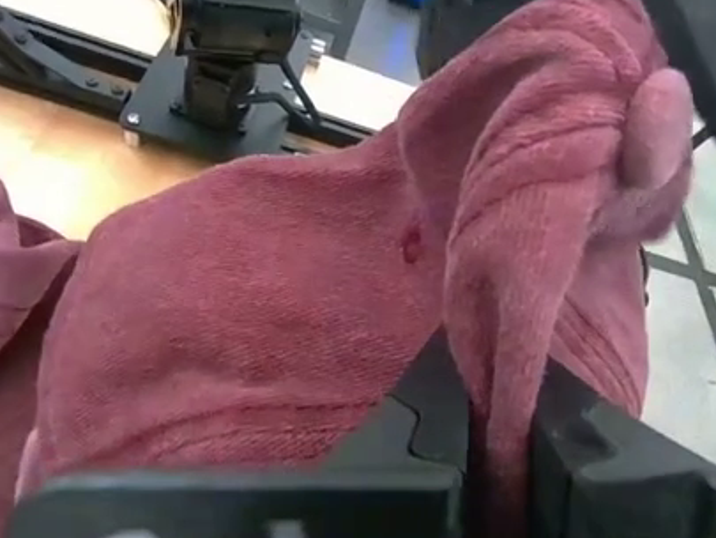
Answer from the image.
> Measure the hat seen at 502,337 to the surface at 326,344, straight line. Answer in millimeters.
Approx. 53 mm.
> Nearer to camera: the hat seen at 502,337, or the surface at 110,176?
The hat seen at 502,337.
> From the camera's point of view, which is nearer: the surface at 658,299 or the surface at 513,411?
The surface at 513,411.
